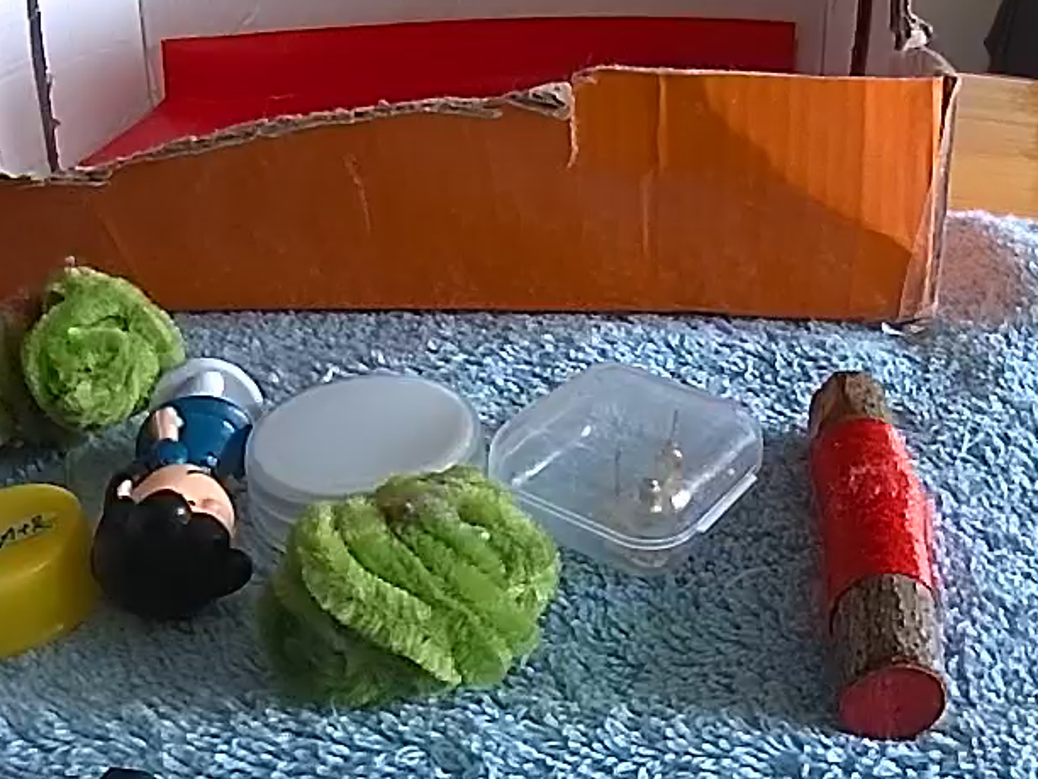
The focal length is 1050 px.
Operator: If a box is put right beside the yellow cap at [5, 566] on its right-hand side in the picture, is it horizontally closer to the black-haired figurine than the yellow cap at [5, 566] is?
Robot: yes
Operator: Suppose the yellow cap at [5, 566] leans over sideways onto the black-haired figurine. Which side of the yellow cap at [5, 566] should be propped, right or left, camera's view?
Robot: right
